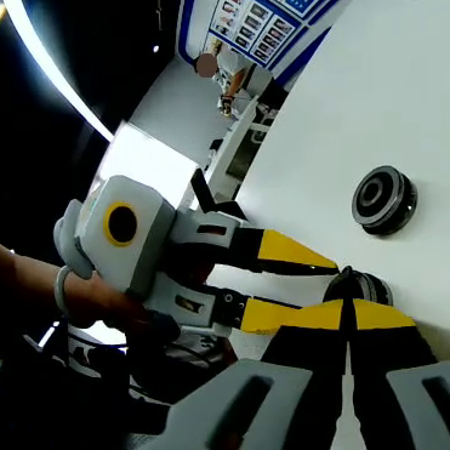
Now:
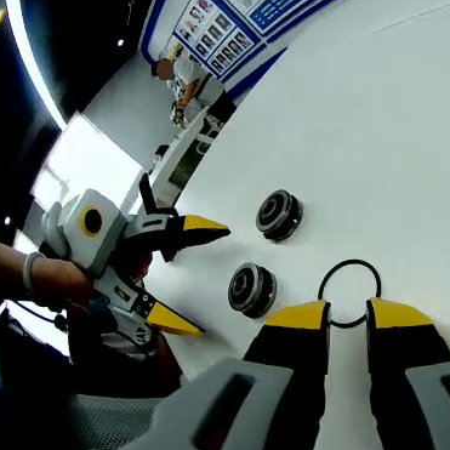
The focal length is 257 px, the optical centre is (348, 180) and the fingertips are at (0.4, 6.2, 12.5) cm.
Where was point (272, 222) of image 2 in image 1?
[380, 211]
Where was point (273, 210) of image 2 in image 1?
[379, 195]
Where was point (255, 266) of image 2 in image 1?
[356, 272]
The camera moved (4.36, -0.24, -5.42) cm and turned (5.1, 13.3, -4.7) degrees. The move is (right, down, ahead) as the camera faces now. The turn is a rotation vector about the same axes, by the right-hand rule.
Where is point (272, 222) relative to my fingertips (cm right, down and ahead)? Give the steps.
Same point in image 1: (380, 211)
Lens distortion: too large to triangulate
Estimated depth ≈ 20.1 cm
Right of the camera ≈ -6.2 cm
Down from the camera ≈ 3.5 cm
From the fingertips = (right, down, depth) − fingertips = (-6.2, 3.5, 20.1) − (0.4, 6.2, 12.5) = (-6.6, -2.7, 7.6) cm
Between the fingers? no
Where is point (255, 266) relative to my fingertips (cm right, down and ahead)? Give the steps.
Same point in image 1: (356, 272)
Lens distortion: too large to triangulate
Estimated depth ≈ 17.9 cm
Right of the camera ≈ -7.1 cm
Down from the camera ≈ 6.6 cm
From the fingertips = (right, down, depth) − fingertips = (-7.1, 6.6, 17.9) − (0.4, 6.2, 12.5) = (-7.5, 0.4, 5.4) cm
Between the fingers? no
